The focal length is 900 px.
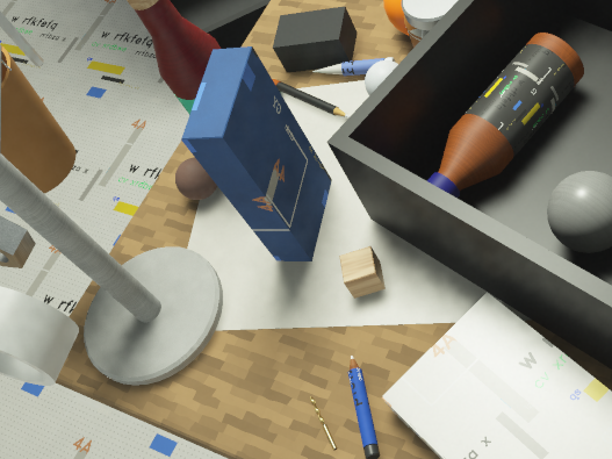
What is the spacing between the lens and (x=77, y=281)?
1998mm

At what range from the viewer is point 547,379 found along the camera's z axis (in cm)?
66.2

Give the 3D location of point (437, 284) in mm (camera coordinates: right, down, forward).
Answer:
(114, 47, 773)

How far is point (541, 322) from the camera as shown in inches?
27.93

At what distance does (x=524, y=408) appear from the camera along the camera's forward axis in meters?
0.657

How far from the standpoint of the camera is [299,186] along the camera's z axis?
2.658 feet

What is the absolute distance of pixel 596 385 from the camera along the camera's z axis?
646 mm

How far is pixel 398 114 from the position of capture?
2.529 feet

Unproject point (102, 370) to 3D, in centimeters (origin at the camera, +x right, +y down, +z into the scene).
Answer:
(-18.6, 12.9, 84.1)

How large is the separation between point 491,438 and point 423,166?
27.9 centimetres

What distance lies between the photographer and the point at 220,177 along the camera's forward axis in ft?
2.427

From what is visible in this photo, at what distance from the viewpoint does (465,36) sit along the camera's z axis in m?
0.784

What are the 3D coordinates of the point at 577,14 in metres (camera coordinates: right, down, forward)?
(0.266, -0.211, 0.865)
